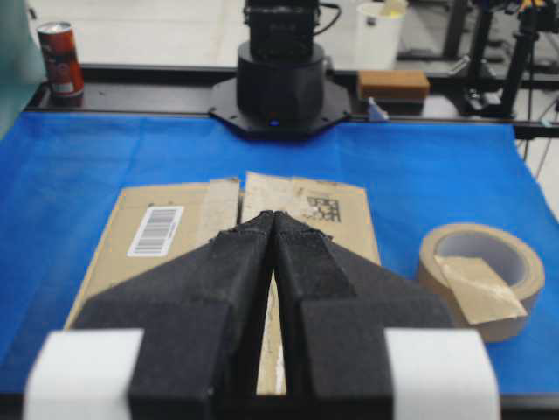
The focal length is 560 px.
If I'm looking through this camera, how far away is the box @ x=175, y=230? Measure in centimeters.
Roughly 40.7 centimeters
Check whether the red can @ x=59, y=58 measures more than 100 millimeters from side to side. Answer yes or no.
No
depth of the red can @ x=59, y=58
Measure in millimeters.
Roughly 893 millimeters
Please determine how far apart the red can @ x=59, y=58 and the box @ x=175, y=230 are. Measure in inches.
Roughly 24.1 inches
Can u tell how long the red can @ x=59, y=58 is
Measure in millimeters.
Roughly 120 millimeters
